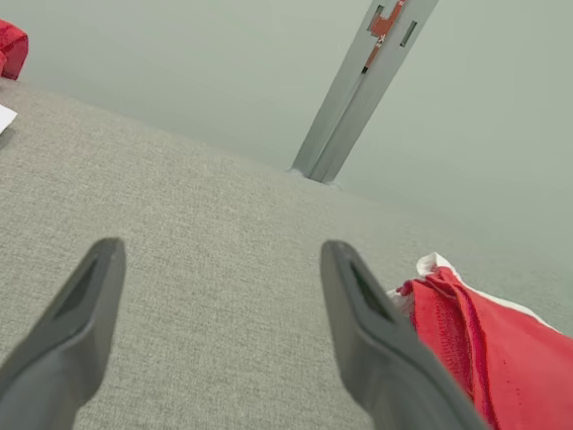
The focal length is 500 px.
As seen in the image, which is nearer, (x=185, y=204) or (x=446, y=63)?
(x=185, y=204)

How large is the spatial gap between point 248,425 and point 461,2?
0.652 m

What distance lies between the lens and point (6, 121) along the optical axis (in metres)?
0.310

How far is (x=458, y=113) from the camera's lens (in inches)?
30.75

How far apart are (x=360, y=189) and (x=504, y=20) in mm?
302

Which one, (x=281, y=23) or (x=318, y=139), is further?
(x=318, y=139)

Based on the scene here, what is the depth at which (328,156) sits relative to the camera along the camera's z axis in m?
0.801

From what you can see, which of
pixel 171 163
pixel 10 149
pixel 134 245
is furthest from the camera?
pixel 171 163

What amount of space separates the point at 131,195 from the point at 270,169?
16.0 cm

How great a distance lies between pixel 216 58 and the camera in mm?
704

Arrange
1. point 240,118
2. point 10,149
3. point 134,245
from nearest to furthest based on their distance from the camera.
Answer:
point 134,245 < point 10,149 < point 240,118

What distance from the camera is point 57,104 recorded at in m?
0.405

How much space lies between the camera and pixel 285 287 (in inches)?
12.24

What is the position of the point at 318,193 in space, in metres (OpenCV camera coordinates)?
(0.028, -0.019, 0.452)

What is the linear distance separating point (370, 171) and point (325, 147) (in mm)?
85

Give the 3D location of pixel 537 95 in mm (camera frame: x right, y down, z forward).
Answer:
(357, -172, 776)

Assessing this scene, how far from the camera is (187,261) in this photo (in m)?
0.293

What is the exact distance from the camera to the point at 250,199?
0.388 m

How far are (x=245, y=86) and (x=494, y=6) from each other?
0.344 m

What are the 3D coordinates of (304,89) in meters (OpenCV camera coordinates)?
(0.025, -0.183, 0.740)

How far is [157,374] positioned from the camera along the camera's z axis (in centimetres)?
22.2

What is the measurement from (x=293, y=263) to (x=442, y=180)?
1.850 ft

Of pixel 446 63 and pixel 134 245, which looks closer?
pixel 134 245
